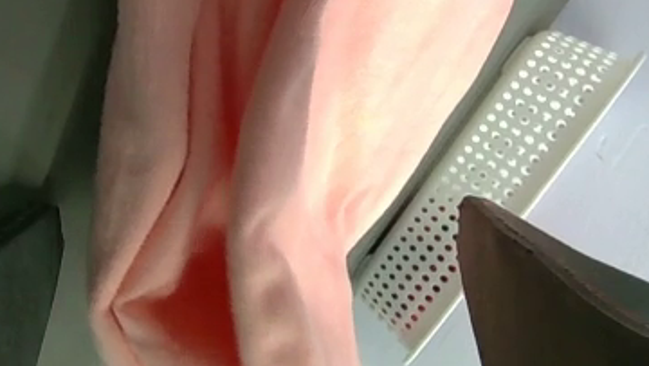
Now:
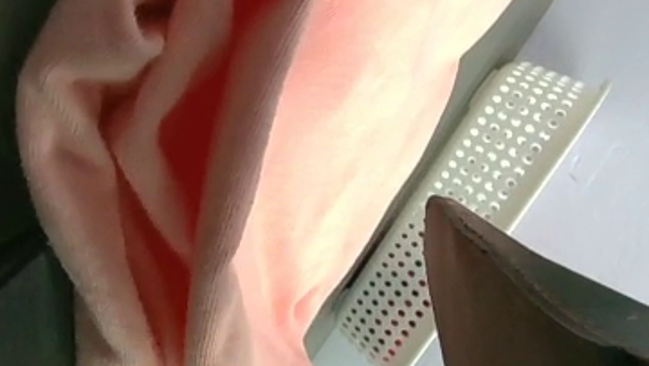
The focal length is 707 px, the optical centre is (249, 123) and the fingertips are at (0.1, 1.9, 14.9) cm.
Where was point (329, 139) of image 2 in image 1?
out of view
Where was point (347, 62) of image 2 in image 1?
out of view
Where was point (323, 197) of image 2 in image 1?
[398, 65]
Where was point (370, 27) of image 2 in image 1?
out of view
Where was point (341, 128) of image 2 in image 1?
out of view
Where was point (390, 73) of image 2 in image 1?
out of view
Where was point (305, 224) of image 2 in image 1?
[378, 92]
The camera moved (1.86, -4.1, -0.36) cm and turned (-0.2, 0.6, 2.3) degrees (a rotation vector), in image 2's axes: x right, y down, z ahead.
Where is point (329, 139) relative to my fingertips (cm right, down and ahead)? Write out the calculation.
In image 1: out of view, so can't triangulate
Depth by eye ≈ 17.7 cm
Right of the camera = (x - centre x) · depth / focal length = (329 - 249) · 17.7 / 707 = 2.0 cm
Down from the camera = (y - centre y) · depth / focal length = (139 - 123) · 17.7 / 707 = 0.4 cm
From the fingertips = (right, down, depth) - fingertips = (2.0, 0.4, 17.7) - (0.1, 1.9, 14.9) = (1.9, -1.5, 2.8) cm
Between the fingers? no
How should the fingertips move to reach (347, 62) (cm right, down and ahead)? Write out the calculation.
In image 1: out of view, so can't triangulate
Depth by eye ≈ 15.7 cm
Right of the camera = (x - centre x) · depth / focal length = (347 - 249) · 15.7 / 707 = 2.2 cm
Down from the camera = (y - centre y) · depth / focal length = (62 - 123) · 15.7 / 707 = -1.4 cm
From the fingertips = (right, down, depth) - fingertips = (2.2, -1.4, 15.7) - (0.1, 1.9, 14.9) = (2.1, -3.3, 0.8) cm
Between the fingers? no
